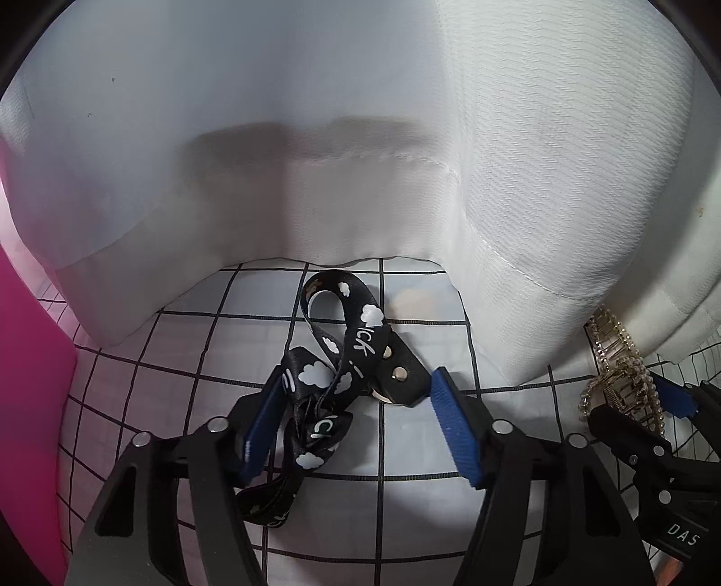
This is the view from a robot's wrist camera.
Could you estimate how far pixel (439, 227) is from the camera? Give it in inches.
approx. 5.7 in
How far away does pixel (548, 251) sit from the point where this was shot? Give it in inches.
approx. 2.5 in
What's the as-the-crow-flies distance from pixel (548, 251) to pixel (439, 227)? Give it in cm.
approx. 8.6 cm
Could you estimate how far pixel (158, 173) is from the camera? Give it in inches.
approx. 3.9 in
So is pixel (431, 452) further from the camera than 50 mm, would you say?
yes
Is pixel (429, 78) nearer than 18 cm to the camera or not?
yes
